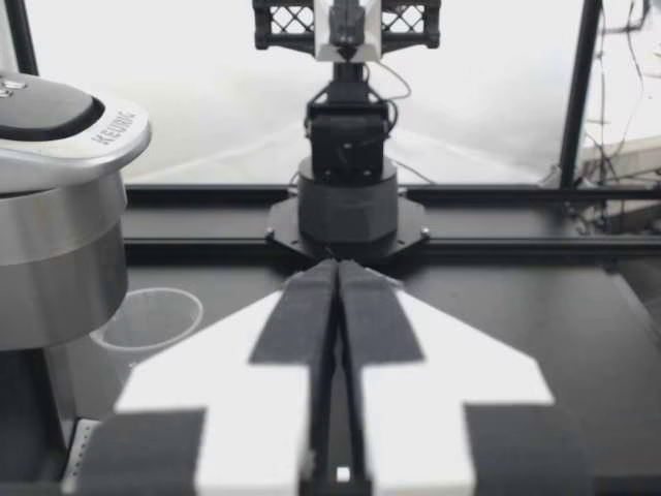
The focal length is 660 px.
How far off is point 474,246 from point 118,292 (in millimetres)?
504

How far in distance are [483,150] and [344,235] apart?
362mm

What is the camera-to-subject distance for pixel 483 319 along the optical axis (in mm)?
663

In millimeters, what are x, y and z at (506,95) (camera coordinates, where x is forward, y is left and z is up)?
(963, -227, 218)

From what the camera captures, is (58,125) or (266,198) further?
(266,198)

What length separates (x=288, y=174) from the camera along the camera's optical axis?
3.262 ft

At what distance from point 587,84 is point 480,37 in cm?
16.4

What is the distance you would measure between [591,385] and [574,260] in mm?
222

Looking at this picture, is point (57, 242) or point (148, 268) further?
point (148, 268)

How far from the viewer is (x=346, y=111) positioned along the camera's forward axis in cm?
68.7

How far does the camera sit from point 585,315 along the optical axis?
2.199ft

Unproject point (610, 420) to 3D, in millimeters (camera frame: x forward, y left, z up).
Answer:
(544, -215, -146)

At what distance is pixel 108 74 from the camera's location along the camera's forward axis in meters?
0.949

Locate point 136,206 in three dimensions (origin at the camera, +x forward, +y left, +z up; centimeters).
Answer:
(88.8, 28.8, 5.1)

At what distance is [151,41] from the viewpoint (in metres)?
0.934

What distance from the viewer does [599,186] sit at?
93.8 cm

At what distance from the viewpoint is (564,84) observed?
0.925 metres

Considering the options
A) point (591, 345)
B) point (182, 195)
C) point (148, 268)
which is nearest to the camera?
point (591, 345)

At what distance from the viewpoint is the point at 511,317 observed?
2.190ft

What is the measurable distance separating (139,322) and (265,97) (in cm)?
50.2

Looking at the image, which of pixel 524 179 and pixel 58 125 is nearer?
pixel 58 125

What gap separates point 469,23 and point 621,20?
0.742 ft

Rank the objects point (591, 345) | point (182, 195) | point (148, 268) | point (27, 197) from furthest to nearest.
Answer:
point (182, 195) > point (148, 268) > point (591, 345) > point (27, 197)
